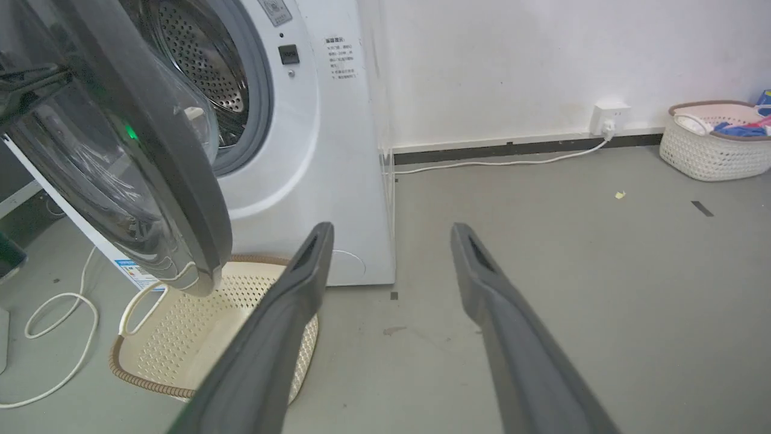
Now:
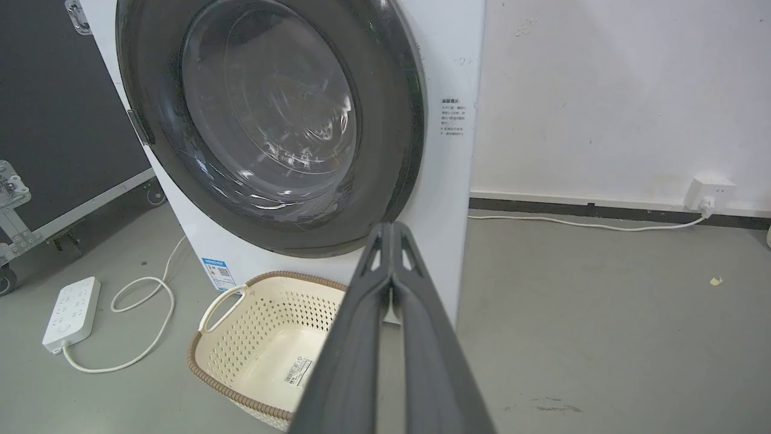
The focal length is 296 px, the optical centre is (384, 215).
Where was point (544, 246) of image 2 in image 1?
[472, 188]
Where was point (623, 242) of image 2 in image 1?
[540, 174]
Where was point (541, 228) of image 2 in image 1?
[468, 173]
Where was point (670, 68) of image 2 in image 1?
[563, 0]
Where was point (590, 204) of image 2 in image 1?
[509, 143]
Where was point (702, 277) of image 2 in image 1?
[607, 194]
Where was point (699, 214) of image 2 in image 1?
[602, 139]
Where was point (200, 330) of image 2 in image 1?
[121, 334]
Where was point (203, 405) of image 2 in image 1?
[147, 410]
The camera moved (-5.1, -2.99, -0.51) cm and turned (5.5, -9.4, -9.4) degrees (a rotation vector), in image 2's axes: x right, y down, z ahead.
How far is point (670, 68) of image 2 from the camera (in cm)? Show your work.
Same point in image 1: (563, 0)
Lens distortion: too large to triangulate
Depth ~ 69.3 cm
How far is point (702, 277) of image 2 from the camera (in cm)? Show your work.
Same point in image 1: (607, 194)
Lens distortion: too large to triangulate
Depth ~ 70.1 cm
